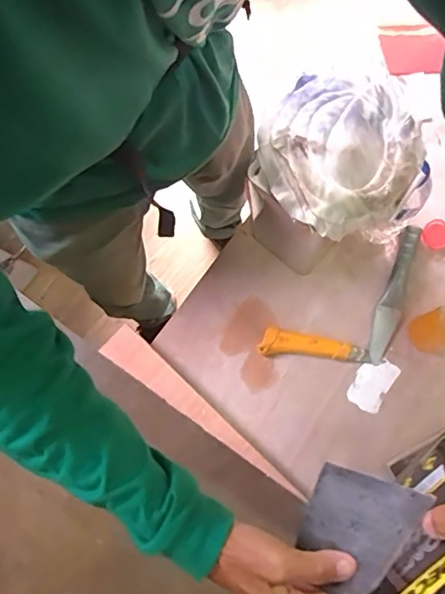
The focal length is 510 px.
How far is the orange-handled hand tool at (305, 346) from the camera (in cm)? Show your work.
Opposite edges: (258, 344), (366, 351)
True size across the line of sight ≈ 15.3 cm
Size in pixels = sqrt((366 - 258)^2 + (351 - 344)^2) = 108 px
Distance from the camera = focal length * true size / size in pixels = 510 * 15.3 / 108 = 72.2 cm
